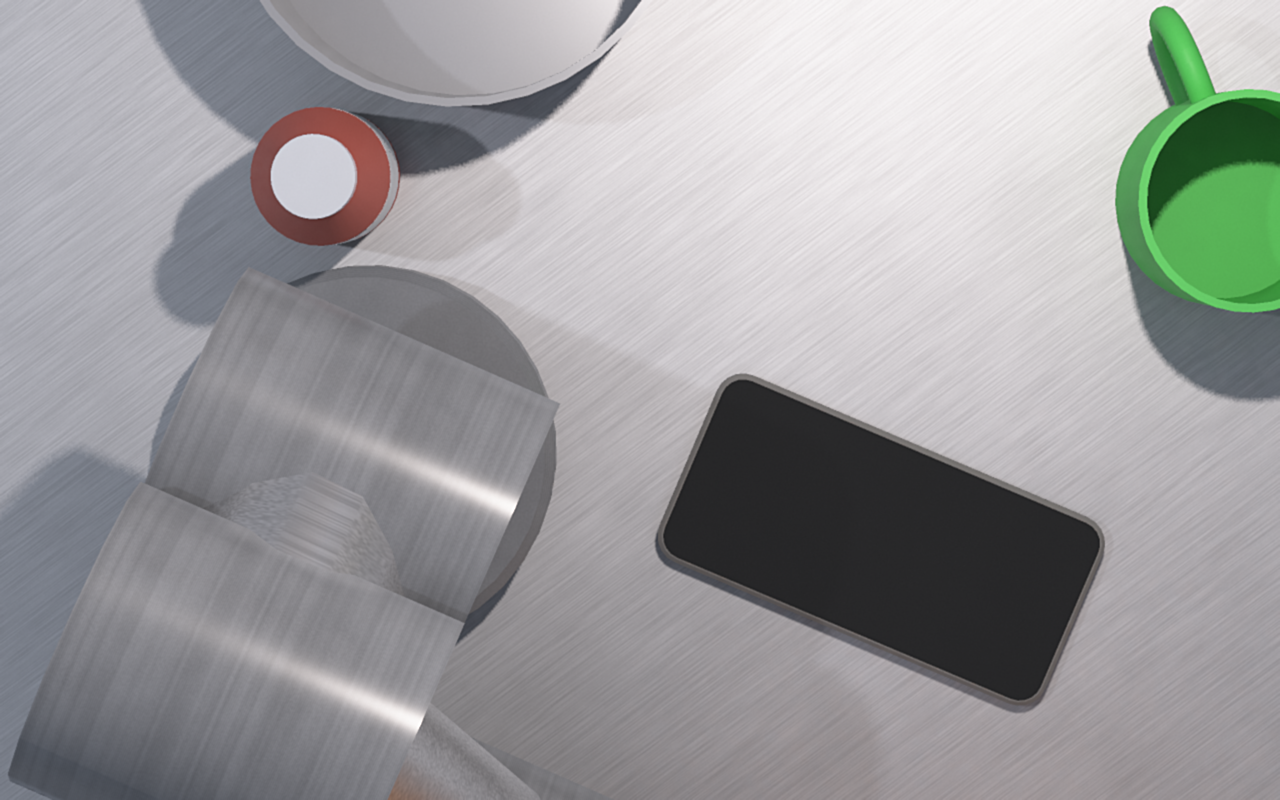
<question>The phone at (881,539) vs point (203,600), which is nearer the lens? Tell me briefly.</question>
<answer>Point (203,600) sits closer.</answer>
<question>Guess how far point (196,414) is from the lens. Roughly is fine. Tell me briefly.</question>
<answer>Around 1.7 m.</answer>
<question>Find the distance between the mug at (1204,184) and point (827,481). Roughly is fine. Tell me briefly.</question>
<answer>~0.2 m</answer>
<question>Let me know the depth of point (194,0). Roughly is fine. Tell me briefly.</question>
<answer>Roughly 1.9 m from the viewpoint.</answer>
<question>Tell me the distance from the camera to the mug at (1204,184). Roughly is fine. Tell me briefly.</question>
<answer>Approximately 1.9 m.</answer>
